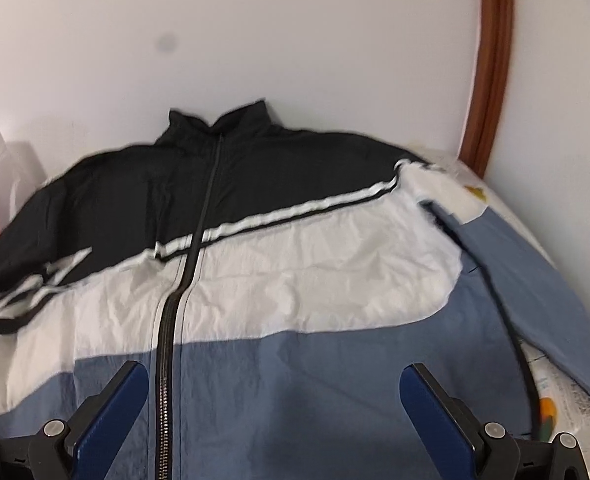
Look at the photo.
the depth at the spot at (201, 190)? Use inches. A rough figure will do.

Seen from the camera, the spot at (201, 190) lies at a depth of 17 in.

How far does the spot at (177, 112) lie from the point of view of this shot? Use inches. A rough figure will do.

The spot at (177, 112) sits 21 in from the camera.

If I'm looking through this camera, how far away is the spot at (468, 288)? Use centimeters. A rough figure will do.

The spot at (468, 288) has a depth from the camera of 26 cm.

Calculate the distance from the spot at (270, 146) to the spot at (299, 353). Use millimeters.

The actual distance between the spot at (270, 146) and the spot at (299, 353) is close to 399 mm.

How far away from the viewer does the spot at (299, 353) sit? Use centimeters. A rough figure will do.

In this image, the depth of the spot at (299, 353) is roughly 20 cm.

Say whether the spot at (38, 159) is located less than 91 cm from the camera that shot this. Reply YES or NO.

YES

